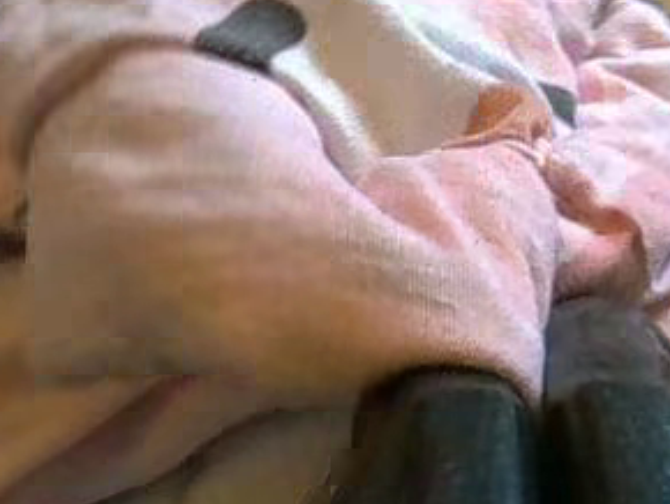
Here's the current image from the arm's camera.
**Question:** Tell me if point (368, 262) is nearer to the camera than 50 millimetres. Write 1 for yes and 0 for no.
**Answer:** 0

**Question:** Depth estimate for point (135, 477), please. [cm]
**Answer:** About 22.1 centimetres from the camera.

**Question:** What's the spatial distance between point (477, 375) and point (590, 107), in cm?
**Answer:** Looks like 11.0 centimetres.

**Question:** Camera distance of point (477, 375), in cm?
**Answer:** Approximately 6.7 centimetres.

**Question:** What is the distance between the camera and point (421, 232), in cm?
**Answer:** Estimated at 8.2 centimetres.

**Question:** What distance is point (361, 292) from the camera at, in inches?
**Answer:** About 3.0 inches from the camera.

